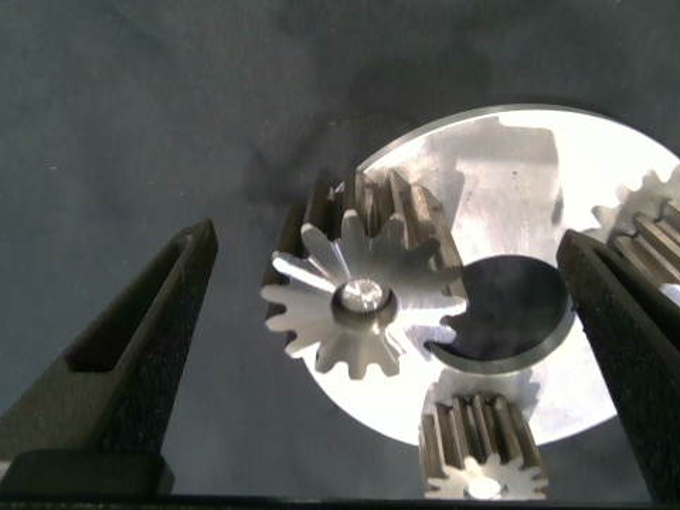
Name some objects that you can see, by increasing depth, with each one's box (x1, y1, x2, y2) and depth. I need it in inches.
1. silver metal gear: [262, 176, 466, 380]; 4.4 in
2. silver metal gear: [419, 394, 548, 500]; 6.0 in

